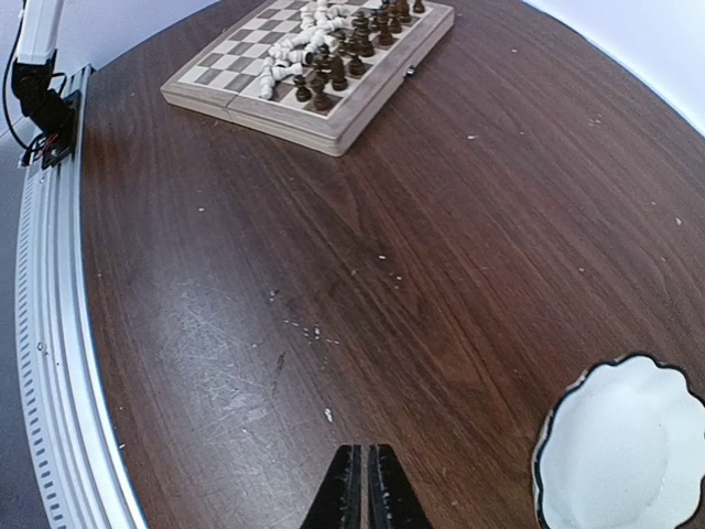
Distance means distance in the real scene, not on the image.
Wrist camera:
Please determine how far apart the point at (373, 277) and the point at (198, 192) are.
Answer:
19.9 centimeters.
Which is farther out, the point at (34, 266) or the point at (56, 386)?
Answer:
The point at (34, 266).
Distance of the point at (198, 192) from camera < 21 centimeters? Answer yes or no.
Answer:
No.
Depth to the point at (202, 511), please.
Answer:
21.9 centimeters.
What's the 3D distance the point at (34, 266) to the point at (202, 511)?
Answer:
35.7 centimeters.
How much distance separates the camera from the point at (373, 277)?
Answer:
28.3 centimeters.
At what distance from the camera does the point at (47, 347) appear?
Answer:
29.1 centimeters.
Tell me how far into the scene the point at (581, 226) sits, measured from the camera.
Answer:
27.8 centimeters.
